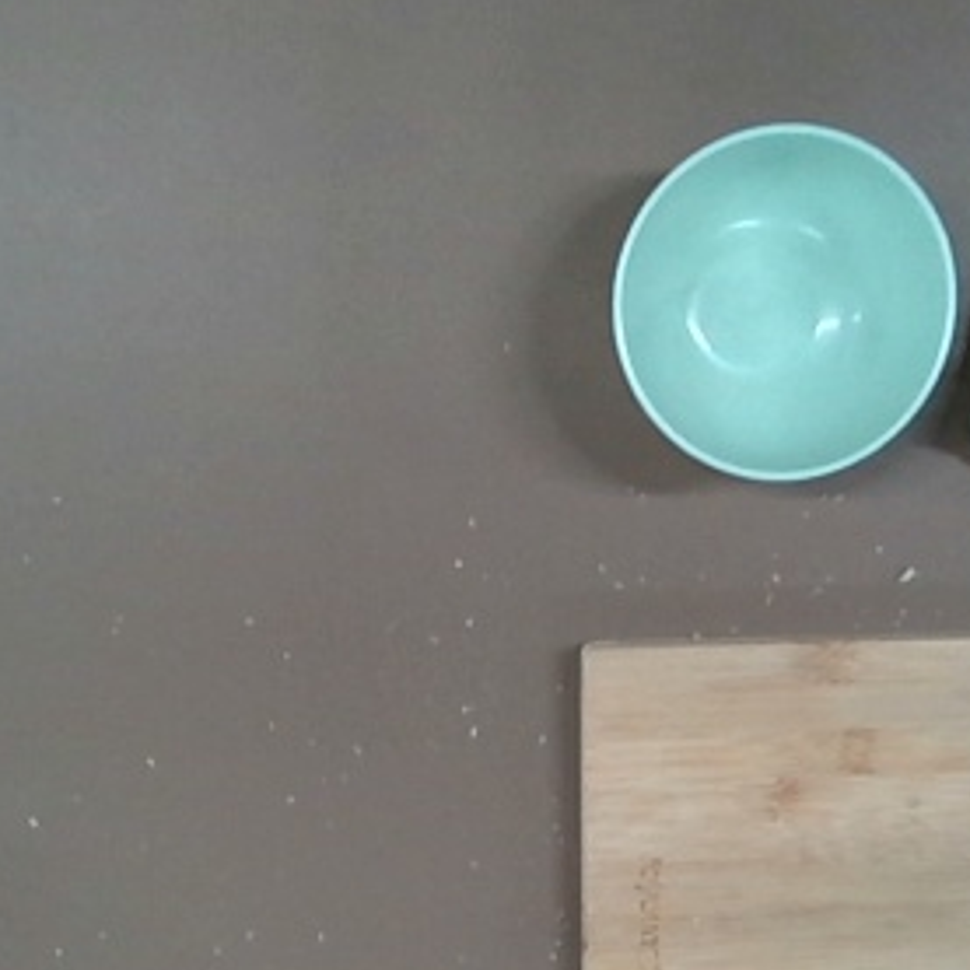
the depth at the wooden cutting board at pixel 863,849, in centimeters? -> Around 54.8 cm.
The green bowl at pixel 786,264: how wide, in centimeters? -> Roughly 11.9 cm.
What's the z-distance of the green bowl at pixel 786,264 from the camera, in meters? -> Close to 0.499 m.
